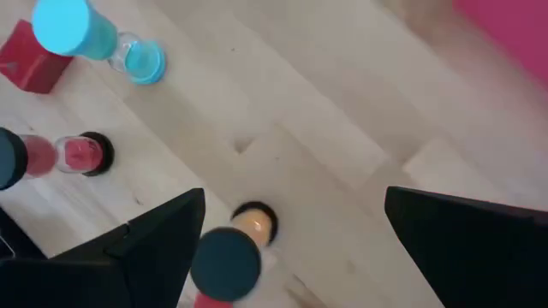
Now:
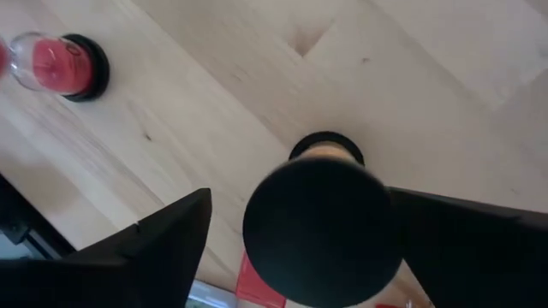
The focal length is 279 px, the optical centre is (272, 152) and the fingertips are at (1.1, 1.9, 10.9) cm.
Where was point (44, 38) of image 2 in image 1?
[74, 138]
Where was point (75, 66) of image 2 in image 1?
[92, 154]
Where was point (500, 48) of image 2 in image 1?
[353, 157]
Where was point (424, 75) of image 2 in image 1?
[313, 170]
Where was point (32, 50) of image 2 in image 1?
[64, 145]
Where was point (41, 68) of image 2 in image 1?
[70, 157]
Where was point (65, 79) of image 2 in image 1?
[85, 163]
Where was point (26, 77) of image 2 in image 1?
[62, 165]
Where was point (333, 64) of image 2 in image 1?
[259, 160]
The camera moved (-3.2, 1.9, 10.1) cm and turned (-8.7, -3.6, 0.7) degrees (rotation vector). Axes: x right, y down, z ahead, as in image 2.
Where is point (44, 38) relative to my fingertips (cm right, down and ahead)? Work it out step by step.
Same point in image 1: (74, 138)
Lens distortion: small
Without the rotation = (74, 138) rotated by (8.7, 3.6, -0.7) degrees = (96, 99)
Parallax in y = 99 − 38 = 61 px
Pixels from centre = 99 − 152 = -53 px
Depth = (focal length × move down − pixels from centre × move ahead) / parallax = (279 × 1.9 − (-53) × 10.1) / 61 = (530.1 − (-535.3)) / 61 = 1065.4 / 61 = 17.5 cm
Right of the camera ≈ -14.5 cm
Down from the camera ≈ -7.2 cm
Offset = (right, down, depth) − fingertips = (-14.5, -7.2, 17.5) − (1.1, 1.9, 10.9) = (-15.6, -9.1, 6.6) cm
Between the fingers? no
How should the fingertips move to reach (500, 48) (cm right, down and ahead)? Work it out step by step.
Same point in image 1: (353, 157)
Lens distortion: small
Without the rotation = (353, 157) rotated by (8.7, 3.6, -0.7) degrees = (373, 113)
Parallax in x = 373 − 500 = -127 px
Pixels from centre = 373 − 272 = 101 px
Depth = (focal length × move right − pixels from centre × move ahead) / parallax = (279 × (-3.2) − 101 × 10.1) / (-127) = (-892.8 − 1020.1) / (-127) = -1912.9 / (-127) = 15.1 cm
Right of the camera ≈ 12.5 cm
Down from the camera ≈ -5.7 cm
Offset = (right, down, depth) − fingertips = (12.5, -5.7, 15.1) − (1.1, 1.9, 10.9) = (11.4, -7.6, 4.2) cm
Between the fingers? no
